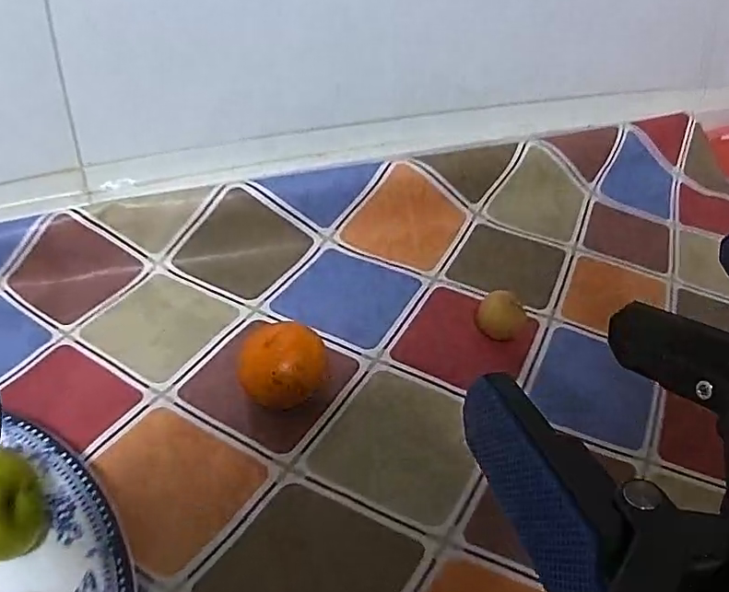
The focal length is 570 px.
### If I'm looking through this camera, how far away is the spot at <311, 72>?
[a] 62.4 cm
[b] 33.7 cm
b

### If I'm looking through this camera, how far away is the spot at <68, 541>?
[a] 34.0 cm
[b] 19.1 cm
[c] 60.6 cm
b

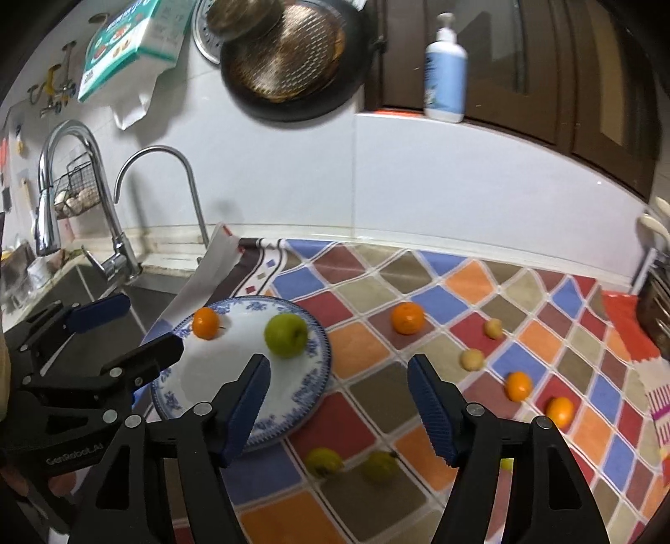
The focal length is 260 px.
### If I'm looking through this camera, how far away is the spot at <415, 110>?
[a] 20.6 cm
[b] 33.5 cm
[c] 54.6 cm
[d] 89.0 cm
b

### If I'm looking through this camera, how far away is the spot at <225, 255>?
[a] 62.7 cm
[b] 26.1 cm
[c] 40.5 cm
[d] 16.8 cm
c

